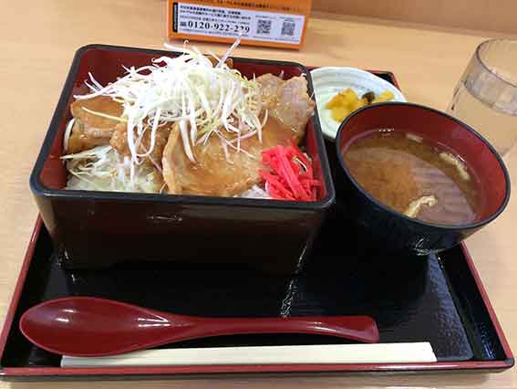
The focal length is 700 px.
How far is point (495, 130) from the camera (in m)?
0.530
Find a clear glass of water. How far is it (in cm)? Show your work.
Pixel: (490, 93)
Edge pixels: (491, 39), (495, 149)
Span in the image = sqrt((495 - 491)^2 + (149 - 39)^2) = 110 px
Actual span: about 8.2 cm
Distance from the camera = focal length * actual span / span in the image = 700 * 8.2 / 110 = 52.2 cm
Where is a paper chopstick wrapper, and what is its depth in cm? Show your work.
Pixel: (266, 356)
Edge pixels: (61, 359), (433, 353)
Span in the image = sqrt((433 - 61)^2 + (359 - 353)^2) = 372 px
Actual span: about 19.7 cm
Distance from the camera = focal length * actual span / span in the image = 700 * 19.7 / 372 = 37.1 cm
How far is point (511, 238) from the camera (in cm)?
47.5
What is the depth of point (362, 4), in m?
0.662
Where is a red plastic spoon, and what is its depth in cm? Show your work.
Pixel: (160, 327)
Edge pixels: (20, 327), (376, 327)
Span in the image = 376 - 20 = 356 px
Actual span: about 18.5 cm
Distance from the camera = focal length * actual span / span in the image = 700 * 18.5 / 356 = 36.4 cm
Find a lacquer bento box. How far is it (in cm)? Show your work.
Pixel: (172, 215)
Edge pixels: (33, 171), (320, 223)
Span in the image = sqrt((320 - 33)^2 + (223 - 171)^2) = 292 px
Actual span: about 16.0 cm
Distance from the camera = focal length * actual span / span in the image = 700 * 16.0 / 292 = 38.4 cm
